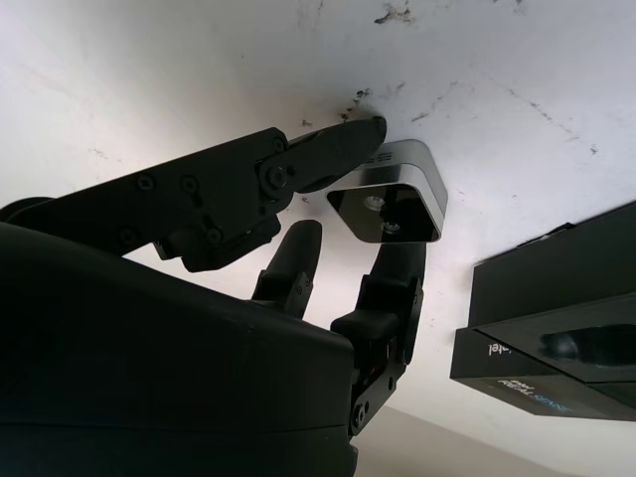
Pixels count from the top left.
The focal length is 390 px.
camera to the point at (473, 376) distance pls ~27.9 centimetres
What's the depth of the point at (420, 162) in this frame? ~15.2 centimetres
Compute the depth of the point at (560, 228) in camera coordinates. ~17.3 centimetres
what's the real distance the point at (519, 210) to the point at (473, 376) ~15.6 centimetres
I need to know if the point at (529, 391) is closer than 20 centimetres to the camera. no
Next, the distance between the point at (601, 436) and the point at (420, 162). ~52.0 centimetres
